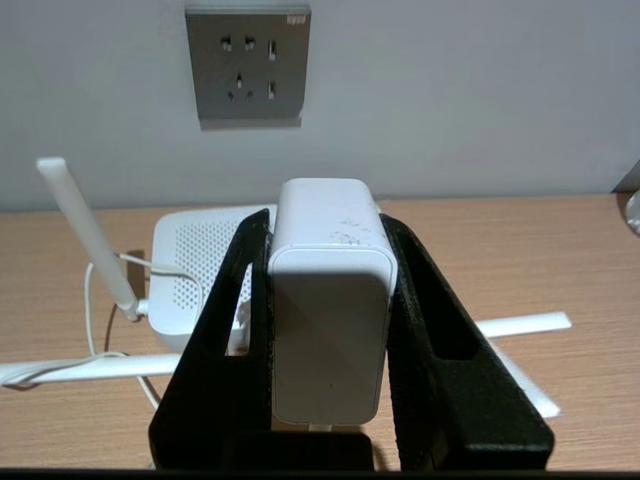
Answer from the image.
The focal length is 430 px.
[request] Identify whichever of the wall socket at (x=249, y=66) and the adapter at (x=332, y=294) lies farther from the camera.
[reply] the wall socket
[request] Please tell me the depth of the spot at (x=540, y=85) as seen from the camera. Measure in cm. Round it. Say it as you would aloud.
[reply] thirty-seven centimetres
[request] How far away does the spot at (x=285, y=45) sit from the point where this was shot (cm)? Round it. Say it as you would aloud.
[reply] thirty centimetres
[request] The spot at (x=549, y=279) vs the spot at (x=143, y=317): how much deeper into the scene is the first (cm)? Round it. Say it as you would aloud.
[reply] six centimetres
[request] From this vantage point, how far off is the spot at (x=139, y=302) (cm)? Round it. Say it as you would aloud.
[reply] thirty-one centimetres
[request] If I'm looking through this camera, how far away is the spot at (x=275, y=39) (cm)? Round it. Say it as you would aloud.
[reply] thirty centimetres
